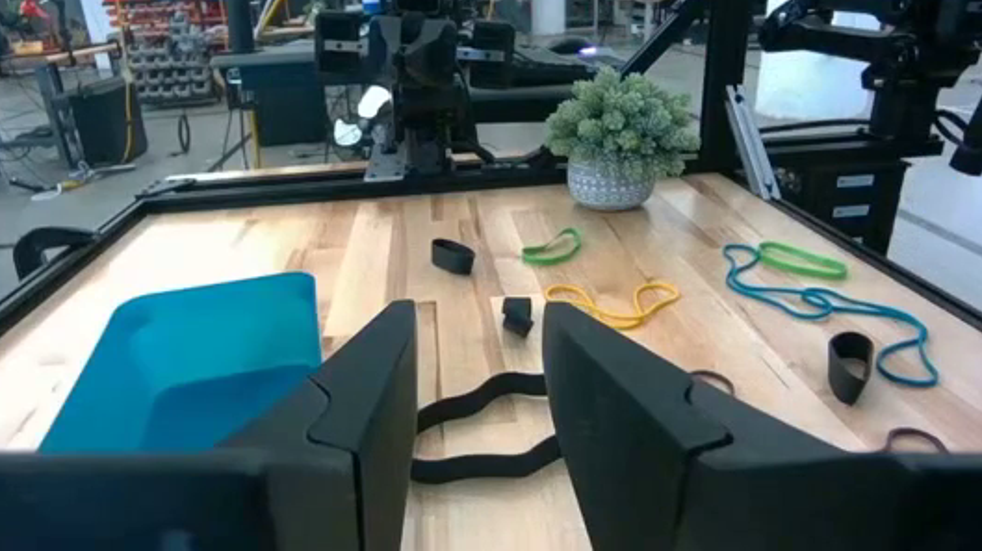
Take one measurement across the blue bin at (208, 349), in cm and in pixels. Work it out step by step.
Physical span ≈ 12.5 cm
Edge pixels: (75, 388), (320, 349)
Span in pixels = √((320 − 75)² + (388 − 349)²) = 248 px
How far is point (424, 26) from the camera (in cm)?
50.4
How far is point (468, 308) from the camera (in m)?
0.38
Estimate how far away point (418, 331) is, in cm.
36.8
